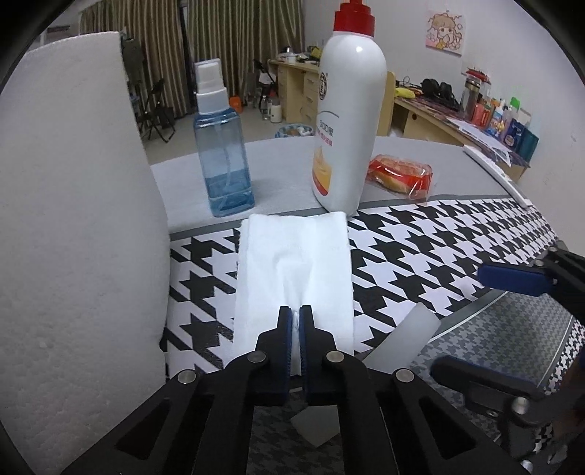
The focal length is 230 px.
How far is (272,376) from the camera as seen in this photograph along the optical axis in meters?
0.073

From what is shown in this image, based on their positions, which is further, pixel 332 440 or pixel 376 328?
pixel 376 328

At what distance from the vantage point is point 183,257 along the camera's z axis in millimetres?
161

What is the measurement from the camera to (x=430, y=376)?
0.351 ft

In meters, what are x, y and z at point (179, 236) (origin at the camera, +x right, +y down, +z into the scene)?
(-0.097, -0.015, 0.173)

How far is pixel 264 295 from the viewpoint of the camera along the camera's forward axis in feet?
0.443

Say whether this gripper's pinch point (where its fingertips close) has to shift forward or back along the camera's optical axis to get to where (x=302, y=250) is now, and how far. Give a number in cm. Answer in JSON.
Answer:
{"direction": "forward", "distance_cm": 2.1}

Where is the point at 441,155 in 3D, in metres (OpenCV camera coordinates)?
(0.255, -0.171, 0.302)

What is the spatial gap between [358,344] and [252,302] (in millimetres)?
69

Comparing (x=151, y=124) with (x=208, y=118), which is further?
(x=151, y=124)

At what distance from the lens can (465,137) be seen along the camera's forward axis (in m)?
0.449

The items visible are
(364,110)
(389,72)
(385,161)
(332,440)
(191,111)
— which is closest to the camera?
(332,440)

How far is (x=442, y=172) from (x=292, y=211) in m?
0.243

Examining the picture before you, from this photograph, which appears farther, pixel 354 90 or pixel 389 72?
pixel 389 72

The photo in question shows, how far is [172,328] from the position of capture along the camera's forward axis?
125 mm

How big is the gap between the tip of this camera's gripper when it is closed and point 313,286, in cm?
2.1

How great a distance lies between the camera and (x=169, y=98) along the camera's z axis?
2310mm

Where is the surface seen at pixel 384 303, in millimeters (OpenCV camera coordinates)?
(61, 33, 141)

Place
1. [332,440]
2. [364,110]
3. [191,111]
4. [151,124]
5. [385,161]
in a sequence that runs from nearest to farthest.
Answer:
[332,440] → [364,110] → [385,161] → [151,124] → [191,111]

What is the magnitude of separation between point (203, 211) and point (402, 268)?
6.93 inches

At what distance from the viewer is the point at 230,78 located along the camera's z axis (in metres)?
2.419

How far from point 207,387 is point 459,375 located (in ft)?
0.336

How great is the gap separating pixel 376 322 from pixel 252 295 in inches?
3.14

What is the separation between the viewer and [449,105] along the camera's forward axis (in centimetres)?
74.4

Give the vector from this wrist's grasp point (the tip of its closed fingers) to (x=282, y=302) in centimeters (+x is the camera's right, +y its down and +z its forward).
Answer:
(-0.7, -0.6, 0.1)

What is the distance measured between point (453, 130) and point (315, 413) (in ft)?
2.510

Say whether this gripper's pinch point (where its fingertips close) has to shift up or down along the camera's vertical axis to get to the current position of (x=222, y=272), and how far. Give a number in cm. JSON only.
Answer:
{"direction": "up", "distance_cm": 2.2}
